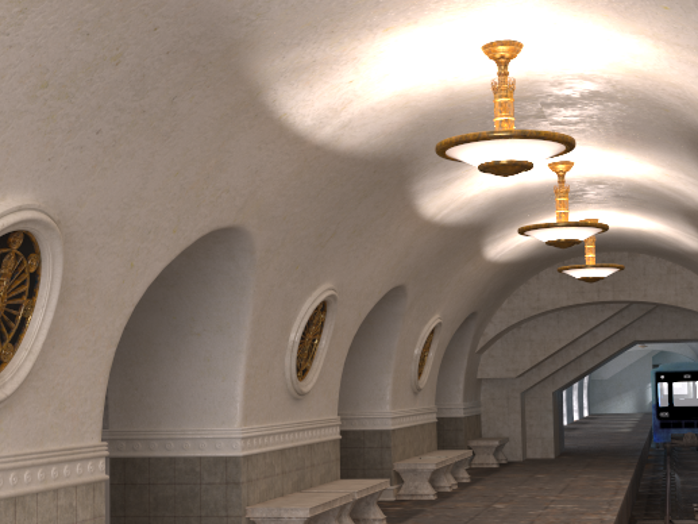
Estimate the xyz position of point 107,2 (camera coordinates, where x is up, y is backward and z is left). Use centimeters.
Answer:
(128, -600, 119)

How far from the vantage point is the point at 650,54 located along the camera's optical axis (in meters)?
8.34

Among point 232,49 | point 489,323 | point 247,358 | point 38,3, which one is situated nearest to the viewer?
point 38,3

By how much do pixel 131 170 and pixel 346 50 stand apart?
1.68 meters

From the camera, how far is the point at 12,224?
6502 millimetres

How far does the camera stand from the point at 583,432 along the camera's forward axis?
3691 cm

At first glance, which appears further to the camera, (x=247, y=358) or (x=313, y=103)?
(x=247, y=358)

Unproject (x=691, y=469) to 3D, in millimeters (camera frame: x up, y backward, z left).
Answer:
(-6301, -35894, -10429)

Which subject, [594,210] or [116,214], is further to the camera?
[594,210]

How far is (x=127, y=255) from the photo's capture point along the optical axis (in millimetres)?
8077

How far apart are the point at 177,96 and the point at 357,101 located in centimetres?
217

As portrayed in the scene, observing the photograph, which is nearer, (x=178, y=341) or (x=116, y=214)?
(x=116, y=214)

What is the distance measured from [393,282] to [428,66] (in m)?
6.08

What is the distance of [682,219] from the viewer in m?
15.9

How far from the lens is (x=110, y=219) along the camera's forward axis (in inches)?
300

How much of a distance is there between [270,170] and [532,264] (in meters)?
12.7

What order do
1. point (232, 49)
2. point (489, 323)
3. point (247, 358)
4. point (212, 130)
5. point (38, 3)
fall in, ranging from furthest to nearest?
point (489, 323), point (247, 358), point (212, 130), point (232, 49), point (38, 3)

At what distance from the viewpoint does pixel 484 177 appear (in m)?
13.3

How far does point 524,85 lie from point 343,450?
8.15 meters

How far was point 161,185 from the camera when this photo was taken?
26.2 feet

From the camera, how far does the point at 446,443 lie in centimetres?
2239

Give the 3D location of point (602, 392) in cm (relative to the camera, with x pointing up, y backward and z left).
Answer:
(-649, -5906, -1265)

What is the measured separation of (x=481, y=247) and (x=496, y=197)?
2669 mm
